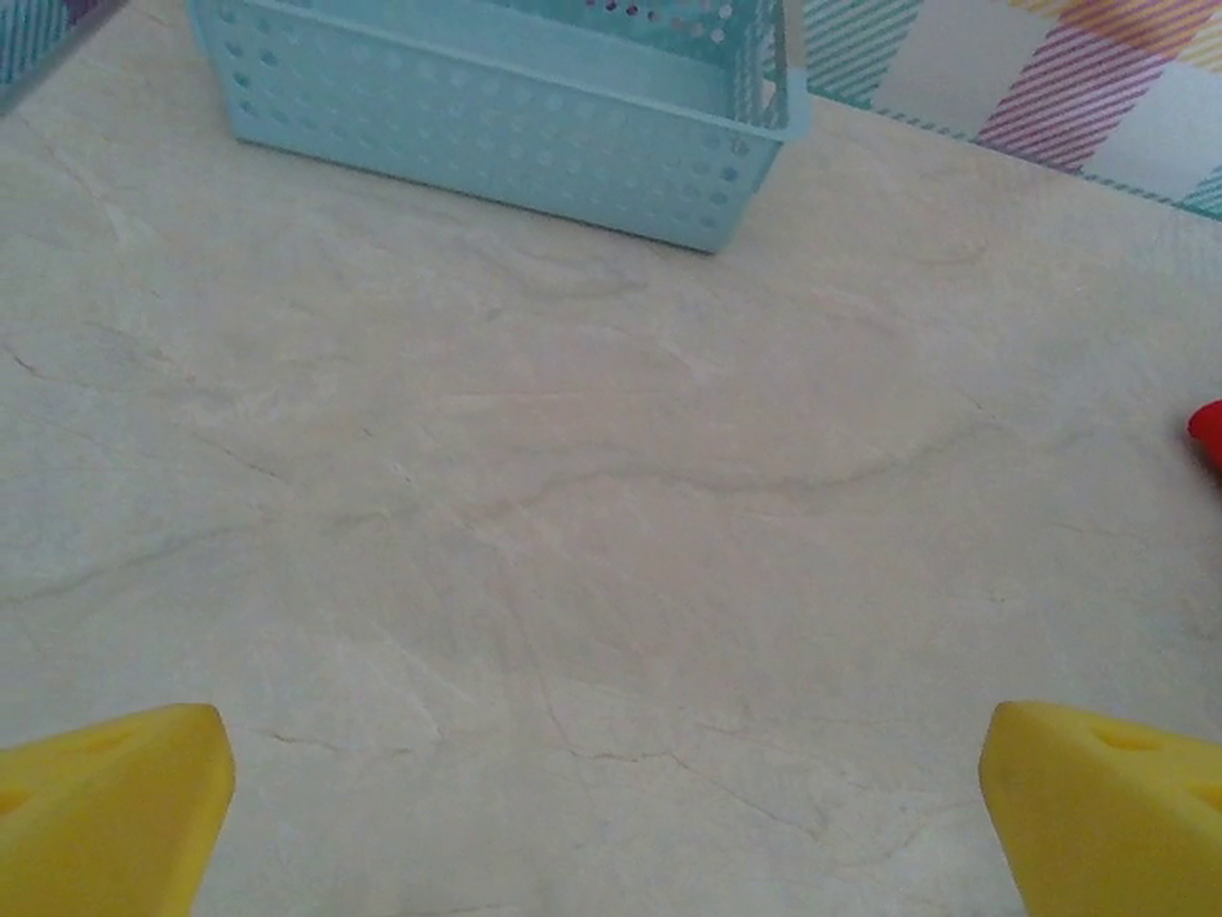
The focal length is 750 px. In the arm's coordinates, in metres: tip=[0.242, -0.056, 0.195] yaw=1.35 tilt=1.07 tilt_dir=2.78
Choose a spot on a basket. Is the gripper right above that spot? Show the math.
Basket: at (495, 96)
Spot straight below the gripper: (472, 882)
Offset right in the picture ≈ -0.023 m, after correcting for the viewing angle (in raw pixels, the point is right of the landing spot)
Offset up in the picture ≈ 0.309 m
Picture right, in the arm's axes = (cos(yaw), sin(yaw)) = (cos(1.35), sin(1.35)) = (0.219, 0.976)
Picture up, in the arm's axes = (-sin(yaw), cos(yaw)) = (-0.976, 0.219)
Move = offset right · picture right + offset up · picture up = -0.023 · (0.219, 0.976) + 0.309 · (-0.976, 0.219) = (-0.307, 0.045) m
Target = tip + move = (0.242, -0.056) + (-0.307, 0.045) = (-0.065, -0.011) m
Length of the move = √((-0.307)² + 0.045²) = 0.310 m
Lined up (within 0.02 m)? 0.310 ≥ 0.02, so no
